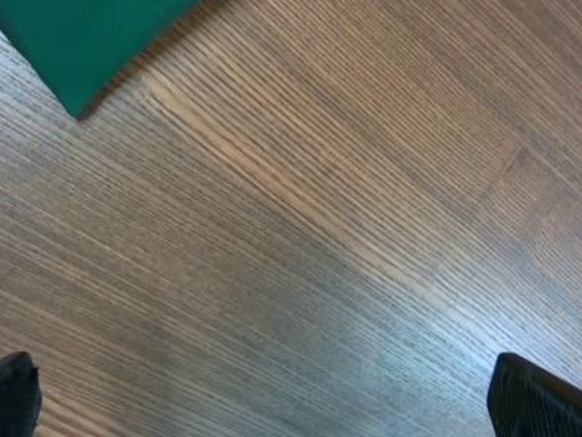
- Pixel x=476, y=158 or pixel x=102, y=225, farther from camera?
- Pixel x=476, y=158, it's more distant.
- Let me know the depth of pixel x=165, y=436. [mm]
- I'd say 214 mm.
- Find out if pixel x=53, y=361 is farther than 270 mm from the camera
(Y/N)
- N
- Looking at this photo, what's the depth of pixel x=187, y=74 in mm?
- The depth is 191 mm.
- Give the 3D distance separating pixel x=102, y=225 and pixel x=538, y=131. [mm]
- roughly 216 mm
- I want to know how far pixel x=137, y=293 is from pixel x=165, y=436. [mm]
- I'd say 69 mm.
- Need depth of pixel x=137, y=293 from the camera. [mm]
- I'd estimate 199 mm.
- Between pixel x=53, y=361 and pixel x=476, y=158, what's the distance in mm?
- About 215 mm.
